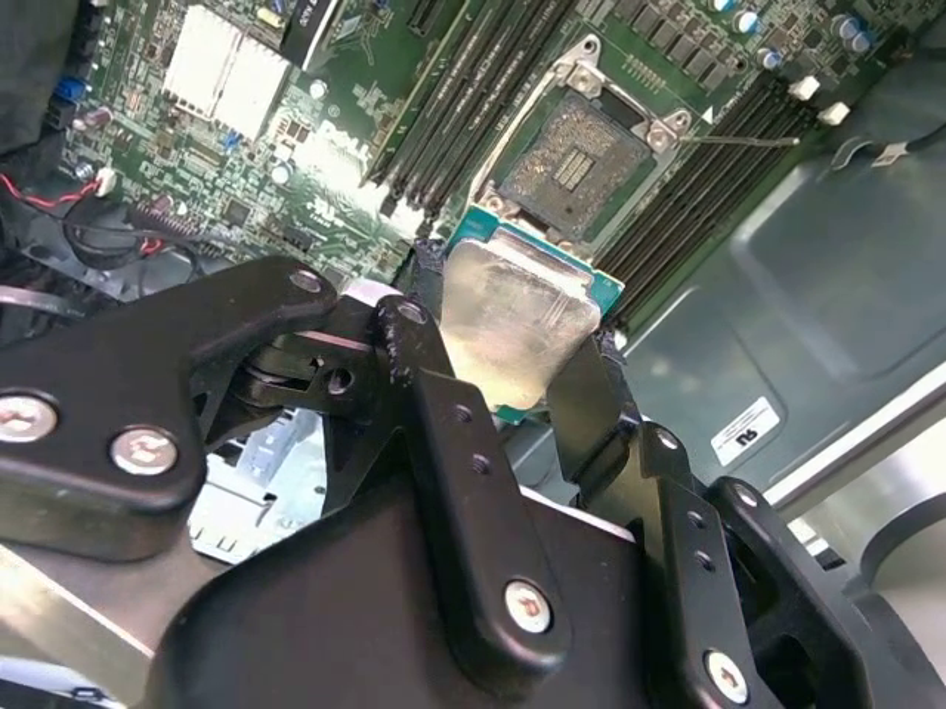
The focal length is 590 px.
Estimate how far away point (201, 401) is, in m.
0.084
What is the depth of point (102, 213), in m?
0.302
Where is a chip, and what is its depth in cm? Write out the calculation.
Location: (583, 155)
Endpoints: (540, 219), (611, 121)
Size in pixels = sqrt((611 - 540)^2 + (219 - 121)^2) = 121 px
Actual size ≈ 5.7 cm
Depth = focal length * actual size / size in pixels = 590 * 5.7 / 121 = 27.8 cm
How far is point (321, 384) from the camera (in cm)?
10.4
